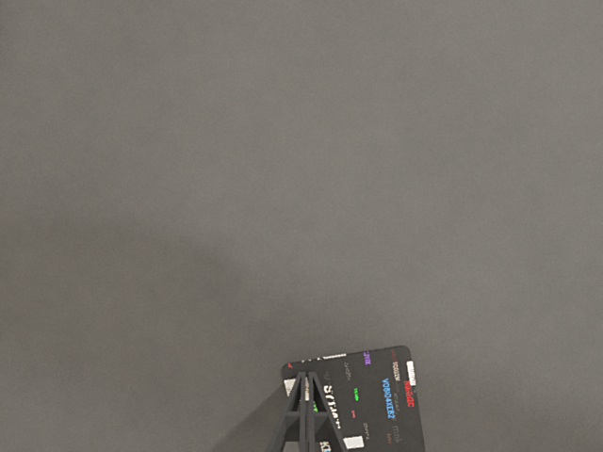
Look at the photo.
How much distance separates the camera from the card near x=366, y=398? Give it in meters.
around 0.133 m

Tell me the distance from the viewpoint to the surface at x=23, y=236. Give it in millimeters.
around 126 mm

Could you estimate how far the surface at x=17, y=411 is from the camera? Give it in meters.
around 0.143 m

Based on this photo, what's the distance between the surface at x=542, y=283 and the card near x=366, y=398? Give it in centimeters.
around 8.4 cm

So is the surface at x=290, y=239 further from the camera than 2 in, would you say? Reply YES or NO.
YES

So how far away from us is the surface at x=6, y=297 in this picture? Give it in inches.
around 5.2 in

